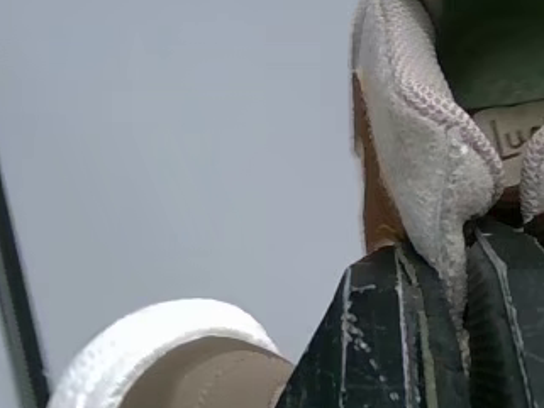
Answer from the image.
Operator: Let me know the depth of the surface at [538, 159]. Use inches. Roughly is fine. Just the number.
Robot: 3
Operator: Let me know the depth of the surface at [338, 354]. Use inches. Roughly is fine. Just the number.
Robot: 3
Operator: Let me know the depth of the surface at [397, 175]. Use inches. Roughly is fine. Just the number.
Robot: 3
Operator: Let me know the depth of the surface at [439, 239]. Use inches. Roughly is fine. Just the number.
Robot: 3
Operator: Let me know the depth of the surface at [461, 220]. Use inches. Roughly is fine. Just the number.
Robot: 3
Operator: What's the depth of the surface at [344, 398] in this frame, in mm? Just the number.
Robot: 62
